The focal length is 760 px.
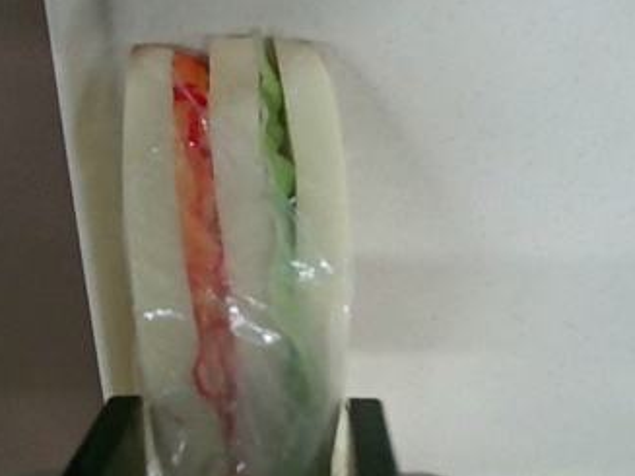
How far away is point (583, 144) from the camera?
7.70 inches

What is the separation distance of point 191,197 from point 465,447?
134mm

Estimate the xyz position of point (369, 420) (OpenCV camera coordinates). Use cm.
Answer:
(1.0, 3.5, 14.7)

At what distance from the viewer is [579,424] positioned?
23.8cm

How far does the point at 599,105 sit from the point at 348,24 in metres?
0.067

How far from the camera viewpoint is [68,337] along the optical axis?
231mm

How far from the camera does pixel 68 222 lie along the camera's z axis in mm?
213

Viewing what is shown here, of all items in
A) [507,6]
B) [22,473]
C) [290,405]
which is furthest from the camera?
[22,473]

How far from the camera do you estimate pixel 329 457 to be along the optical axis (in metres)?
0.154

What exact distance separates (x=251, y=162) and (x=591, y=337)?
12.1 cm

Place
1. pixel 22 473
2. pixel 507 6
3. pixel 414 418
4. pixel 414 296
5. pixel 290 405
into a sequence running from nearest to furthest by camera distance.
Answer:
pixel 290 405 → pixel 507 6 → pixel 414 296 → pixel 414 418 → pixel 22 473

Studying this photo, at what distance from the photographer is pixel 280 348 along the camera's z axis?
0.153 metres

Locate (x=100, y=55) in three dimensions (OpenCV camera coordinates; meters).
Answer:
(-0.055, -0.046, 0.185)

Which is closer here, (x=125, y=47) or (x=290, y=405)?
(x=290, y=405)

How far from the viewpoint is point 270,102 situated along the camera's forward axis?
0.172 metres

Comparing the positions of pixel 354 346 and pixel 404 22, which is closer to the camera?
pixel 404 22

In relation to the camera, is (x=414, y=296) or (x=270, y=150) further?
(x=414, y=296)

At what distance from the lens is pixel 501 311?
0.720ft

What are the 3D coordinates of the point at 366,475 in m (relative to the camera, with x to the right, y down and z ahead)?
(0.008, 0.039, 0.128)

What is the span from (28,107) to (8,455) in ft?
0.409

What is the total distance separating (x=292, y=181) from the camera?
16.4 cm
